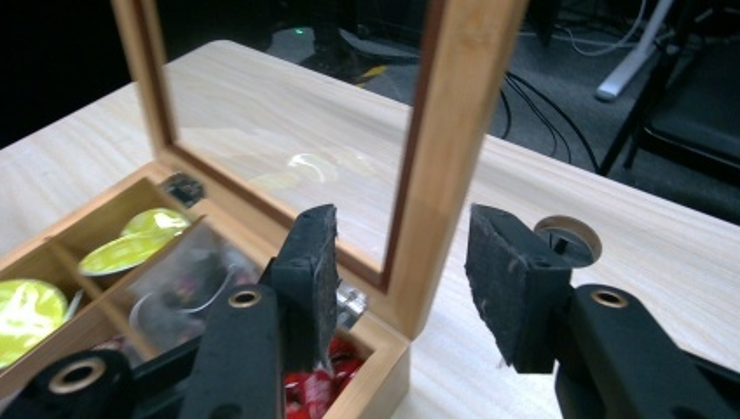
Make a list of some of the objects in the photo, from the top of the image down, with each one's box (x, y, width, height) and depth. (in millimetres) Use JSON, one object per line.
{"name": "black chair", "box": [599, 0, 141, 175], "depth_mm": 707}
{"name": "black cable", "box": [555, 16, 70, 21], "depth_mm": 1809}
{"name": "black cable", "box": [555, 19, 89, 23], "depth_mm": 1809}
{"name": "red wrapped candy", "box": [328, 337, 30, 26], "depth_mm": 191}
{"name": "red wrapped candy", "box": [333, 358, 30, 38], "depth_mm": 194}
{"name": "red wrapped candy", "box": [300, 370, 33, 49], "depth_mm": 178}

